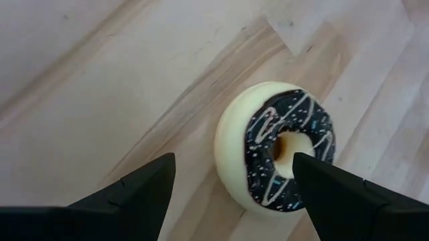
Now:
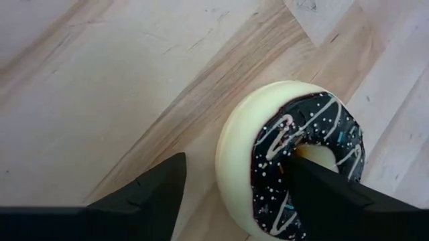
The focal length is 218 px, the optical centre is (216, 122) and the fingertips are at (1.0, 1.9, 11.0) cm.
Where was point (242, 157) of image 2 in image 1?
[236, 141]
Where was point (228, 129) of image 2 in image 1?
[224, 120]
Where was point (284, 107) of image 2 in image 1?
[268, 101]
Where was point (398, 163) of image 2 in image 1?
[370, 154]
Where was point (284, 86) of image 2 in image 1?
[268, 85]
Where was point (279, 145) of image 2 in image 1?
[266, 131]
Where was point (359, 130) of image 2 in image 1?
[329, 119]
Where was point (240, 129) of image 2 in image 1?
[234, 119]
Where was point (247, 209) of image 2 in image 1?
[243, 184]
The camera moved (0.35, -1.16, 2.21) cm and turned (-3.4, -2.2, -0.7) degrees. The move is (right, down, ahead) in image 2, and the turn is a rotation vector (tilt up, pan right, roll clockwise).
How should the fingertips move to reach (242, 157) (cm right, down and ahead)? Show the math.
Same point in image 1: (236, 141)
Lens distortion: small
With the camera's turn undone = (236, 141) rotated by (3.4, 2.2, 0.7) degrees = (244, 128)
Shift in y = 128 − 157 = -29 px
Pixels from centre = 128 − 122 = 6 px
Depth = (focal length × move down − pixels from centre × move ahead) ÷ shift = (218 × (-1.16) − 6 × 2.21) ÷ (-29) = (-252.88 − 13.26) ÷ (-29) = -266.14 ÷ (-29) = 9.2 cm
Right of the camera = (x − centre x) × depth ÷ focal length = (242 − 216) × 9.2 ÷ 218 = 1.1 cm
Down from the camera = (y − centre y) × depth ÷ focal length = (157 − 122) × 9.2 ÷ 218 = 1.5 cm
Offset = (right, down, depth) − fingertips = (1.1, 1.5, 9.2) − (1.0, 1.9, 11.0) = (0.1, -0.4, -1.8) cm
Between the fingers? maybe
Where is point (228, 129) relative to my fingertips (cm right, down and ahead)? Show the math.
Same point in image 1: (224, 120)
Lens distortion: small
With the camera's turn undone = (224, 120) rotated by (3.4, 2.2, 0.7) degrees = (233, 107)
Shift in y = 107 − 129 = -22 px
Pixels from centre = 107 − 122 = -15 px
Depth = (focal length × move down − pixels from centre × move ahead) ÷ shift = (218 × (-1.16) − (-15) × 2.21) ÷ (-22) = (-252.88 − (-33.15)) ÷ (-22) = -219.73 ÷ (-22) = 10.0 cm
Right of the camera = (x − centre x) × depth ÷ focal length = (228 − 216) × 10.0 ÷ 218 = 0.6 cm
Down from the camera = (y − centre y) × depth ÷ focal length = (129 − 122) × 10.0 ÷ 218 = 0.3 cm
Offset = (right, down, depth) − fingertips = (0.6, 0.3, 10.0) − (1.0, 1.9, 11.0) = (-0.4, -1.6, -1.0) cm
Between the fingers? no
